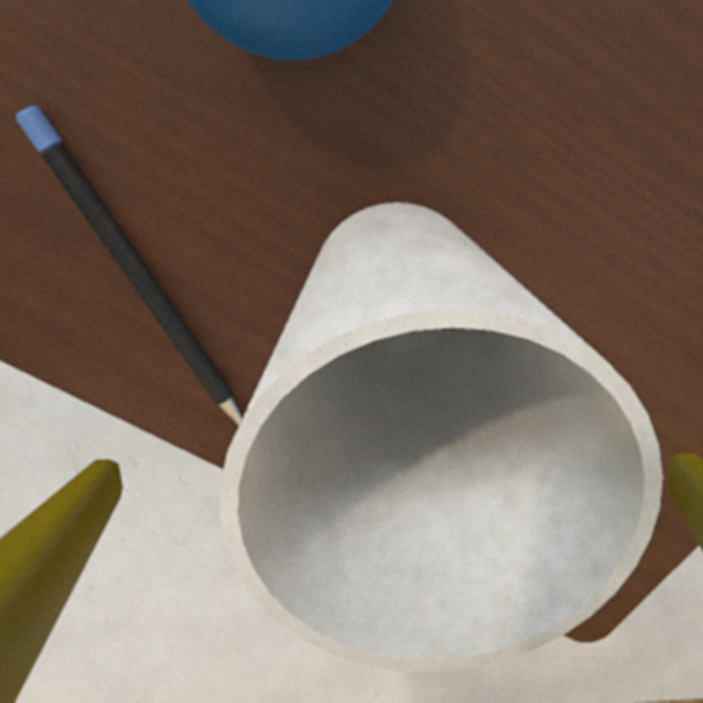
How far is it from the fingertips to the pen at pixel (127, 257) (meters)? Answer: 0.117 meters
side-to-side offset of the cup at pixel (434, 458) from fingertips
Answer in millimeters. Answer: right by 12 millimeters
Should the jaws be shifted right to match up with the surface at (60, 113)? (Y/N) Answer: N
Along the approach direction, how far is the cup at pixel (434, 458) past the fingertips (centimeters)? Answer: 4.2 centimeters
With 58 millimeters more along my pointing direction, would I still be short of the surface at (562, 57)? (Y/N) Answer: Y
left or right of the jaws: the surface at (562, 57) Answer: right
